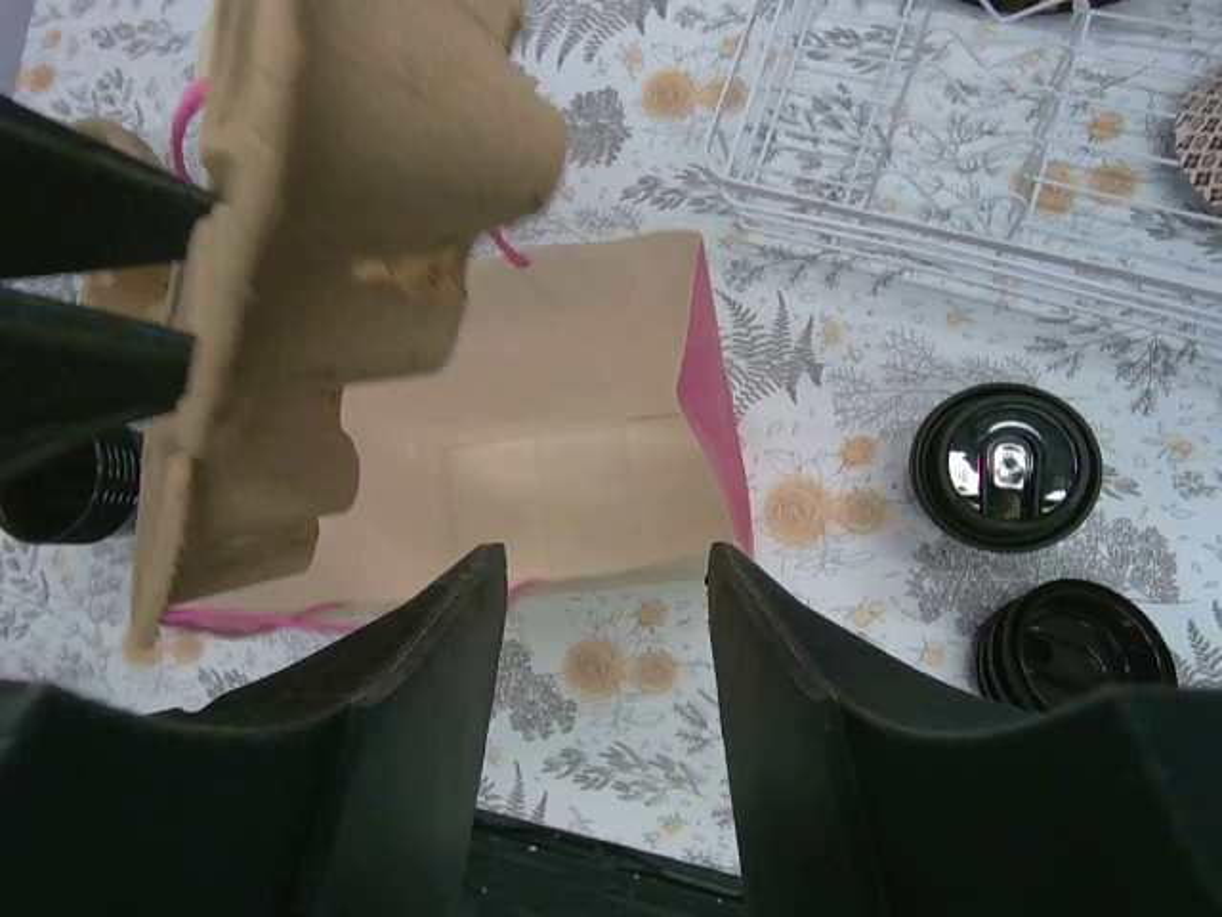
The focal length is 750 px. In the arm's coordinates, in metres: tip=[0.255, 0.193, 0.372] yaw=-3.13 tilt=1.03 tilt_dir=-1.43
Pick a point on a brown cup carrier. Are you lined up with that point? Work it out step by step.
Brown cup carrier: pixel (375, 138)
Spot straight below the gripper: (723, 571)
Offset right in the picture ~ -0.010 m
Offset up in the picture ~ 0.047 m
Picture right, in the arm's axes = (cos(yaw), sin(yaw)) = (cos(-3.13), sin(-3.13)) = (-1.000, -0.012)
Picture up, in the arm's axes = (-sin(yaw), cos(yaw)) = (0.012, -1.000)
Move = offset right * picture right + offset up * picture up = -0.010 * (-1.000, -0.012) + 0.047 * (0.012, -1.000) = (0.011, -0.047) m
Goal = tip + move = (0.255, 0.193) + (0.011, -0.047) = (0.266, 0.146) m
Distance to move = sqrt(0.011**2 + (-0.047)**2) = 0.048 m
Lined up (within 0.02 m)? 0.048 >= 0.02, so no
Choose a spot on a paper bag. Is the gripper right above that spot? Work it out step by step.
Paper bag: pixel (569, 438)
Spot straight below the gripper: (723, 571)
Offset right in the picture ~ -0.098 m
Offset up in the picture ~ 0.088 m
Picture right, in the arm's axes = (cos(yaw), sin(yaw)) = (cos(-3.13), sin(-3.13)) = (-1.000, -0.012)
Picture up, in the arm's axes = (-sin(yaw), cos(yaw)) = (0.012, -1.000)
Move = offset right * picture right + offset up * picture up = -0.098 * (-1.000, -0.012) + 0.088 * (0.012, -1.000) = (0.099, -0.087) m
Goal = tip + move = (0.255, 0.193) + (0.099, -0.087) = (0.354, 0.106) m
Distance to move = sqrt(0.099**2 + (-0.087)**2) = 0.132 m
Lined up (within 0.02 m)? 0.132 >= 0.02, so no
